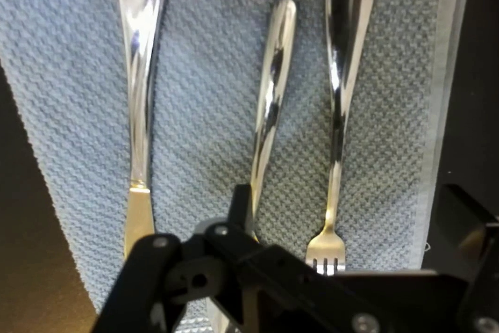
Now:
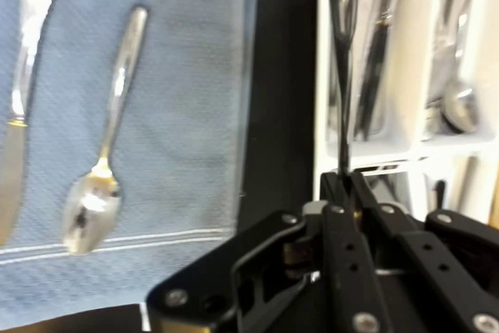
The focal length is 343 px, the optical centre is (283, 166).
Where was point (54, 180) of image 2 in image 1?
hidden
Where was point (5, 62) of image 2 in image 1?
[115, 112]
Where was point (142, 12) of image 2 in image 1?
[289, 5]
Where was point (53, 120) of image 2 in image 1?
[180, 179]
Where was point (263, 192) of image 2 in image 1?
hidden
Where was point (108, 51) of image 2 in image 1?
[244, 76]
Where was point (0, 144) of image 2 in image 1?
[123, 214]
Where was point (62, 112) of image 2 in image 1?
[191, 167]
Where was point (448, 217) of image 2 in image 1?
on the gripper
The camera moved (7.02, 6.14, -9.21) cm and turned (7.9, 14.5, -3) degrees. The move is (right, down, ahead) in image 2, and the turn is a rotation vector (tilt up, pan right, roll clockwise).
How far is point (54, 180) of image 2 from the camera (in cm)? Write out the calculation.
Match in image 1: hidden, so can't triangulate
Depth ≈ 26.8 cm
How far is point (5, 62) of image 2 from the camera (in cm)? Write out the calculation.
Match in image 1: (115, 112)
Lens distortion: small
Corrected for the turn = (115, 112) rotated by (-7.9, -14.5, 3) degrees = (-4, 142)
Parallax in y = 142 - 62 = 80 px
Pixels from centre = 142 - 166 = -24 px
Depth = (focal length * move down - pixels from centre * move ahead) / parallax = (343 * 6.14 - (-24) * (-9.21)) / 80 = (2106.02 - 221.04) / 80 = 1884.98 / 80 = 23.6 cm
